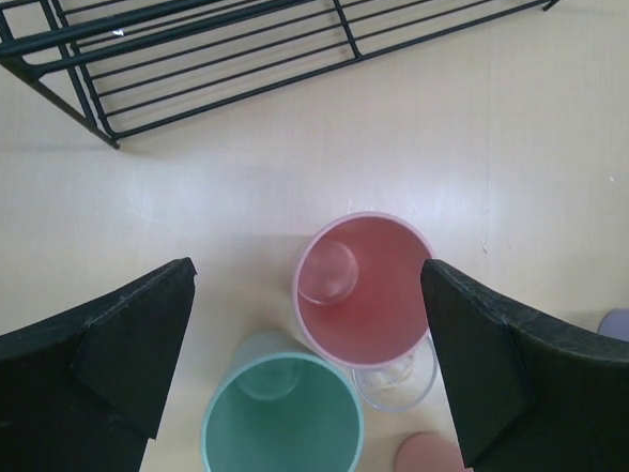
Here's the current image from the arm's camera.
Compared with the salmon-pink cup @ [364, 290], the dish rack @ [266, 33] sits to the left in the photo.
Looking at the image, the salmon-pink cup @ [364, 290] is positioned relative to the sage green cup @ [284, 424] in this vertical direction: up.
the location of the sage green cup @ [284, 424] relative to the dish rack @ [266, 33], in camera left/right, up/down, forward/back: 19 millimetres to the right, 307 millimetres down and 45 millimetres back
